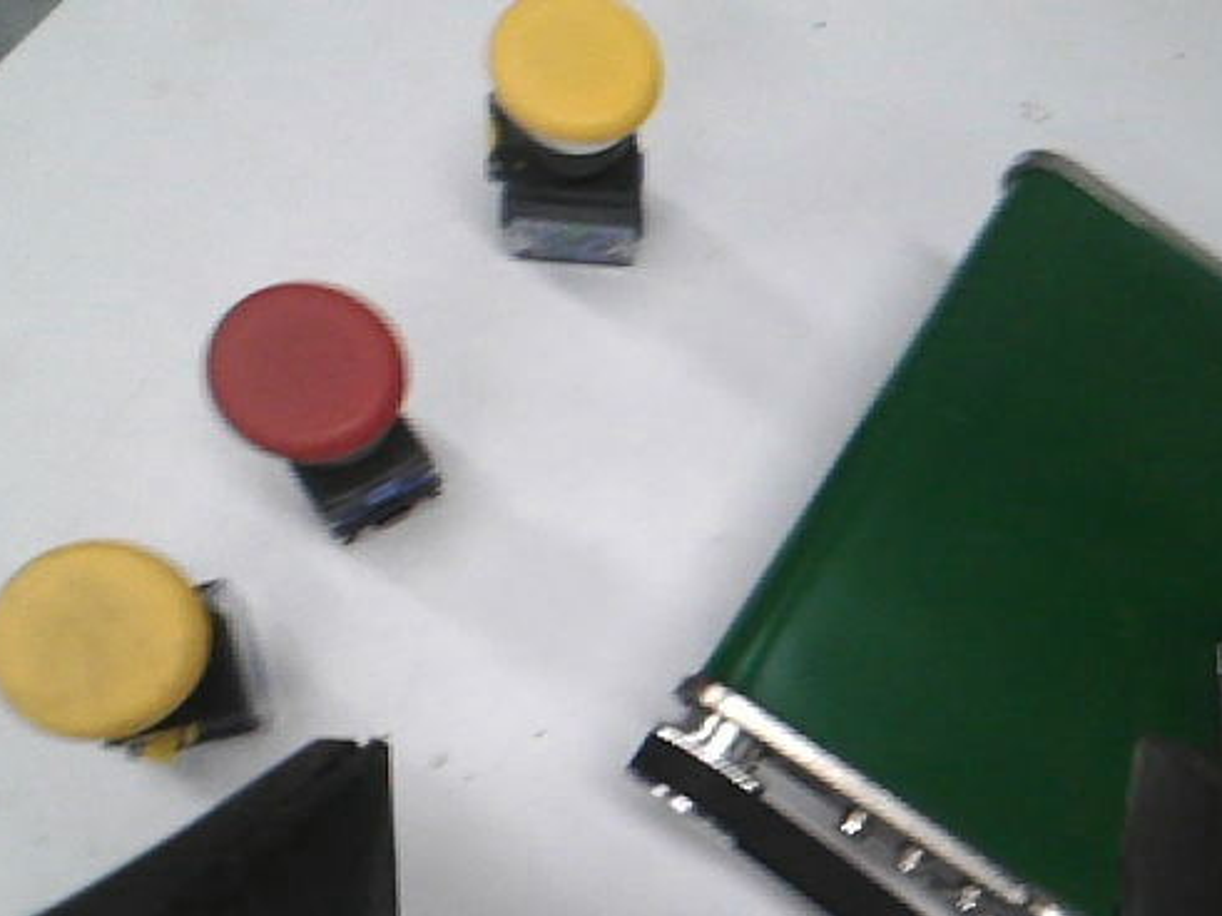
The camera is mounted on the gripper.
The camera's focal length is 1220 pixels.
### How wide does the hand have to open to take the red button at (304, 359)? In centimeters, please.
Around 3.8 cm across.

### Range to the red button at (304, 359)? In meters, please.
0.246 m from the camera.

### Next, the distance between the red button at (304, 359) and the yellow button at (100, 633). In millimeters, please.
I'd say 64 mm.

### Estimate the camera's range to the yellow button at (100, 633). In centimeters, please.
About 22.8 cm.

